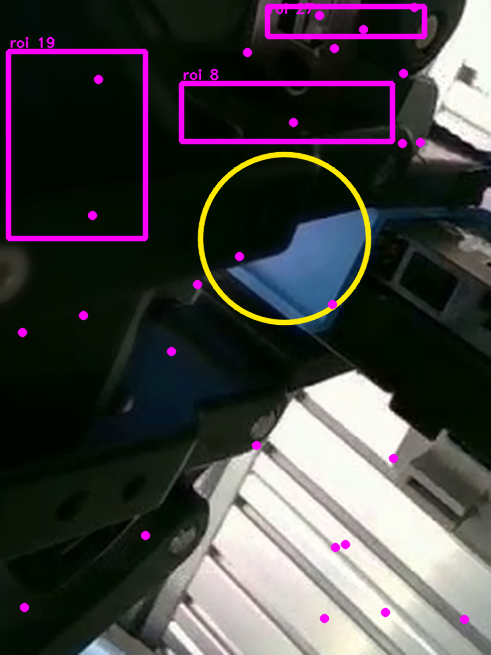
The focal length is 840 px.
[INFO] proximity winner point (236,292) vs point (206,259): point (206,259)
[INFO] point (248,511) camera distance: 516 mm
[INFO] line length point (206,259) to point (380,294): 43 mm
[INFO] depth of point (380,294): 123 mm
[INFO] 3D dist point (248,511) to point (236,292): 393 mm
